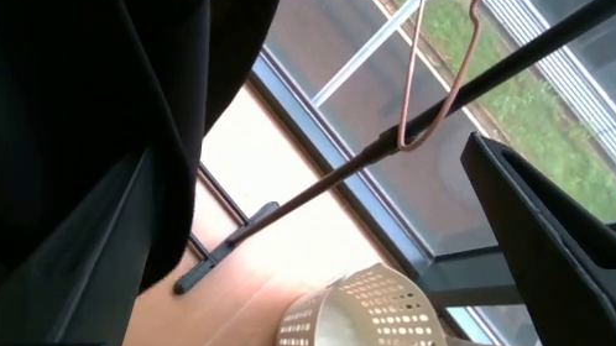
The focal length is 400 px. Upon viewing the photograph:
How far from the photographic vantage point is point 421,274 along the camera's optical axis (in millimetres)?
1508

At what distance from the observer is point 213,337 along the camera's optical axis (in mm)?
1147

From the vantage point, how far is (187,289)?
113.6 cm

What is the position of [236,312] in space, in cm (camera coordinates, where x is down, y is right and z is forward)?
(41.9, -21.5, 119.7)

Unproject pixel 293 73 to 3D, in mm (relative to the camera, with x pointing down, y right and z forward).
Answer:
(-386, -57, 1547)

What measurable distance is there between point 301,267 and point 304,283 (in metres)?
0.053

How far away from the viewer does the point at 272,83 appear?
146.7 centimetres

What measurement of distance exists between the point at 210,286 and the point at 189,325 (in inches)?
4.85

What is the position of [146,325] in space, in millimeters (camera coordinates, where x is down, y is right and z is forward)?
(422, -446, 1081)

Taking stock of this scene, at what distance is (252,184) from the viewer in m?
1.344

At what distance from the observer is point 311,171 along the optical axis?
1464mm

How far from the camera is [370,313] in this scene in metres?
1.326

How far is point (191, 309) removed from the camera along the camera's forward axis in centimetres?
114.4

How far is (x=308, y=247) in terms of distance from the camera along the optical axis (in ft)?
4.498

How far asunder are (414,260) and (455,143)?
51.1 cm

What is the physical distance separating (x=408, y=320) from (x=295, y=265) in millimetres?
390

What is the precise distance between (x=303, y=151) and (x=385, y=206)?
0.377 meters

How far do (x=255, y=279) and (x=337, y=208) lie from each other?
0.404 metres
